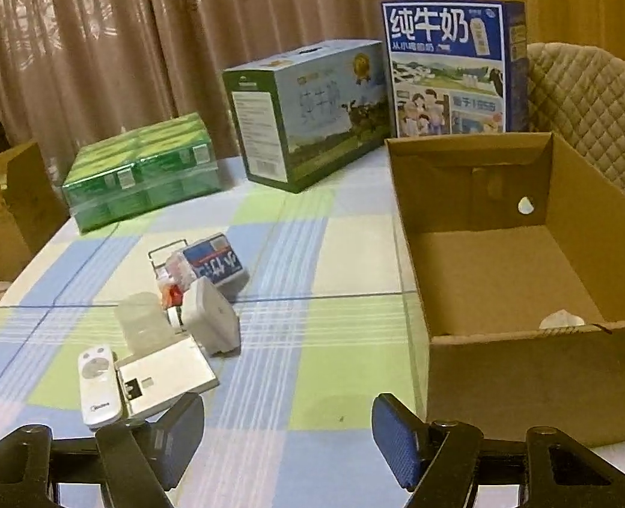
For this photo, is the spot at pixel 366,434 or the spot at pixel 185,286 closer to the camera? spot at pixel 366,434
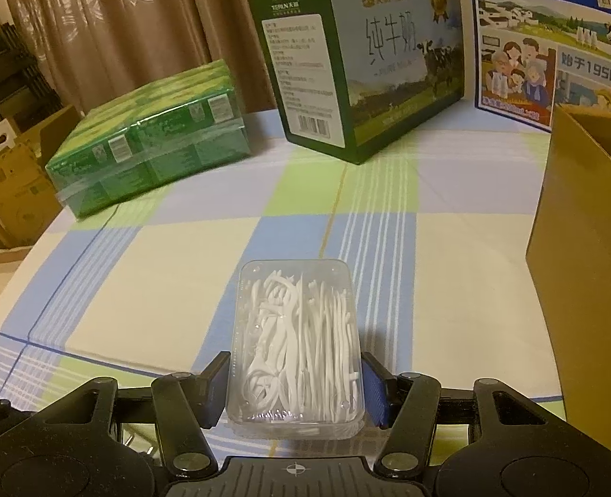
For this photo, is the spot at pixel 492,111 or the spot at pixel 416,44 closer to the camera? spot at pixel 416,44
